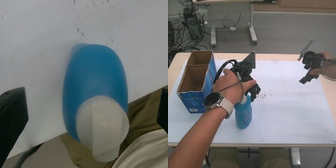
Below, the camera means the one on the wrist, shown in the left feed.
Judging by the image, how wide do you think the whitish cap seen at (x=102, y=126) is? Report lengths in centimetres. It measures about 3.2 centimetres.
